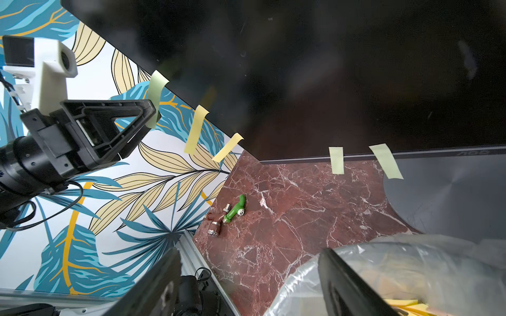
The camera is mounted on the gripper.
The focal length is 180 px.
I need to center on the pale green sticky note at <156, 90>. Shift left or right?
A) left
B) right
A) left
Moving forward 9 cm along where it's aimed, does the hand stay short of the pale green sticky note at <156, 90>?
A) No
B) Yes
B) Yes
